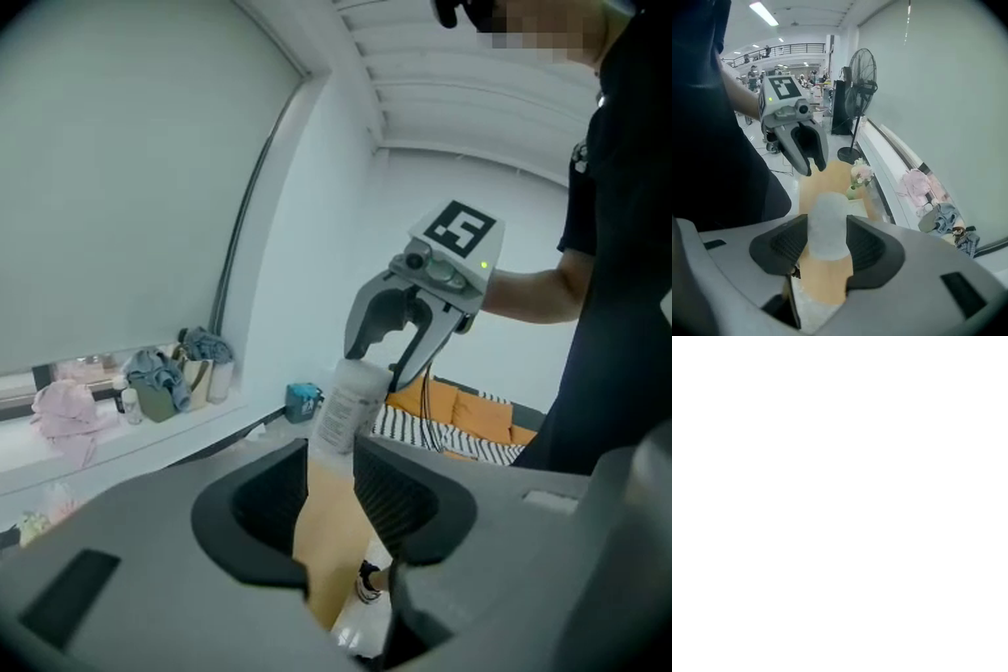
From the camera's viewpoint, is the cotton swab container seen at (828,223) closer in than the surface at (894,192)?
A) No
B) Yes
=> B) Yes
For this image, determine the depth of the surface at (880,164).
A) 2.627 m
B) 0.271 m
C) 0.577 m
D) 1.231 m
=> D) 1.231 m
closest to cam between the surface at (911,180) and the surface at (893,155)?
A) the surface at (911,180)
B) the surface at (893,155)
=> A) the surface at (911,180)
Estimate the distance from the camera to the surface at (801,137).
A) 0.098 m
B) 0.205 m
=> B) 0.205 m
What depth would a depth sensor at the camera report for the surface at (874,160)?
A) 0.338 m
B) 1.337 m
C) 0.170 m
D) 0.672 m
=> B) 1.337 m
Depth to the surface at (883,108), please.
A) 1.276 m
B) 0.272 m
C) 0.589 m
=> A) 1.276 m
